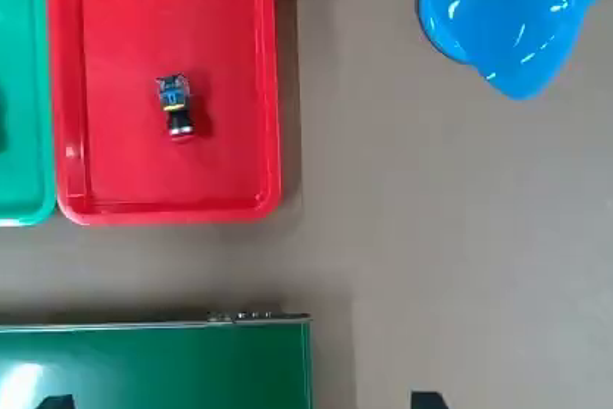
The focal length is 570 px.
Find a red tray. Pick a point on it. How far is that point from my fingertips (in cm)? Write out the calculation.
Where the fingertips would meet: at (248, 396), depth: about 15.6 cm
Red tray: at (149, 6), depth: about 67.2 cm
Ahead = object depth - fingertip depth = 67.2 - 15.6 = 51.6 cm
Right of the fingertips: about -14.6 cm
Down from the fingertips: about -28.0 cm
Straight-line distance = sqrt(ahead^2 + right^2 + down^2) = sqrt(51.6^2 + (-14.6)^2 + (-28.0)^2) = 60.5 cm
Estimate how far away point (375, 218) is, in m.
0.665
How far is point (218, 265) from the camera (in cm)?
68.2
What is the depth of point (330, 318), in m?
0.674
